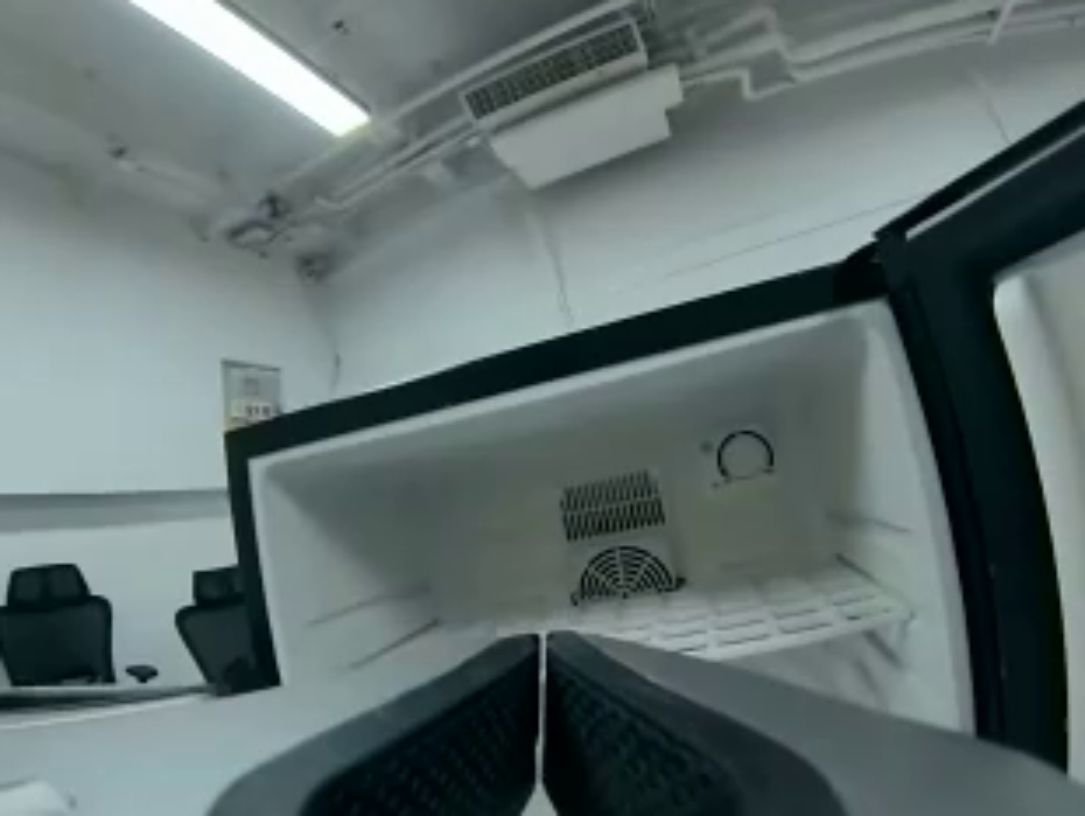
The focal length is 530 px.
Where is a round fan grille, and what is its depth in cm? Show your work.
Location: (617, 572)
Edges: (582, 577), (666, 565)
Size in pixels = sqrt((666 - 582)^2 + (577 - 565)^2) = 85 px
Physical size: about 7.2 cm
Depth = focal length * physical size / size in pixels = 530 * 7.2 / 85 = 44.9 cm
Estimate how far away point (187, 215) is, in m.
2.894
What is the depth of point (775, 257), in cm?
262.7
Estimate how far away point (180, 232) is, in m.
2.843
